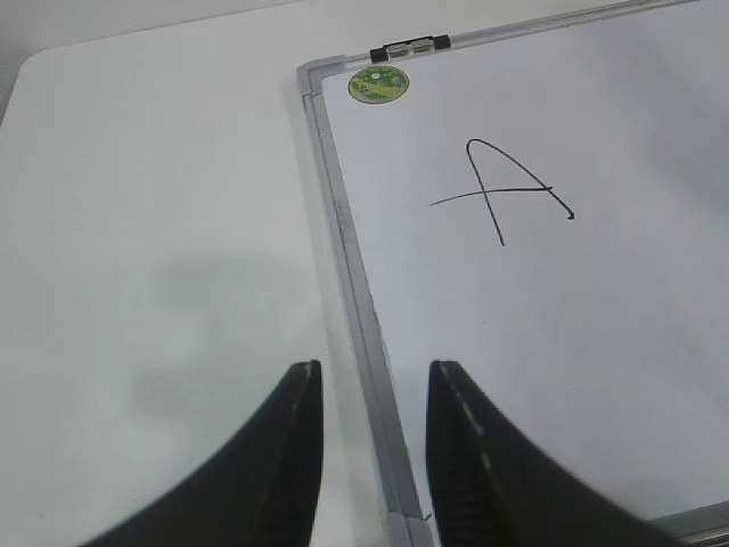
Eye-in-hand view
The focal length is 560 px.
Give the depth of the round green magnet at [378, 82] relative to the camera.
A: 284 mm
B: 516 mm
B
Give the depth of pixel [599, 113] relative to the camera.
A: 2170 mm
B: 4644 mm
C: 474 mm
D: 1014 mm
C
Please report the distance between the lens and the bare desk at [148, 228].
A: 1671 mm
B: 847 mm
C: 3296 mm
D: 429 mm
D
